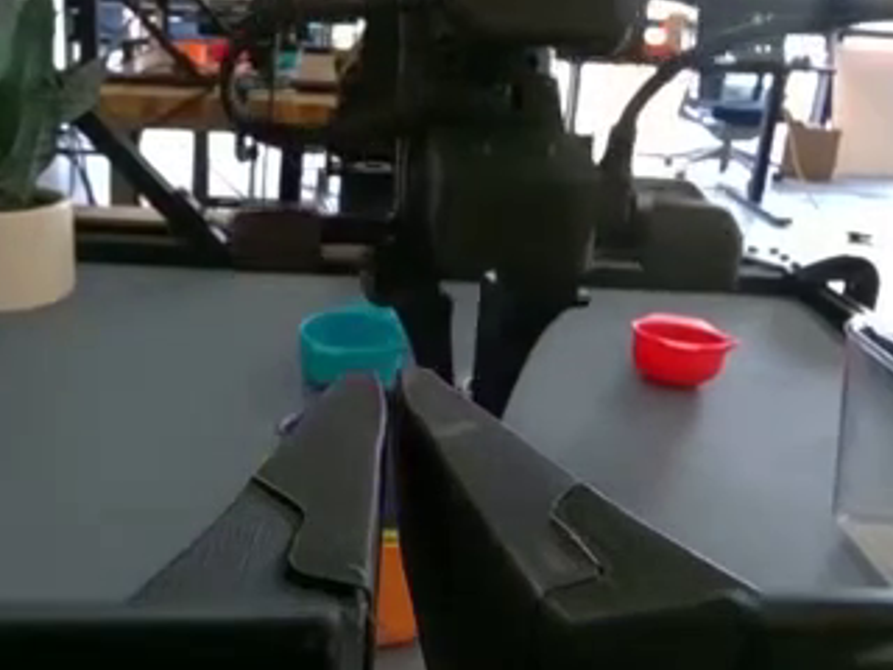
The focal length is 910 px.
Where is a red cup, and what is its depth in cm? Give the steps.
Location: (679, 347)
Edges: (634, 350), (729, 350)
Size in pixels = 729 - 634 = 95 px
Physical size ≈ 5.7 cm
Distance = focal length * physical size / size in pixels = 910 * 5.7 / 95 = 54.6 cm
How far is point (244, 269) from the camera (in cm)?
77.6
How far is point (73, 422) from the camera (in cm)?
49.5
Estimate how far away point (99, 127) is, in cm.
75.2
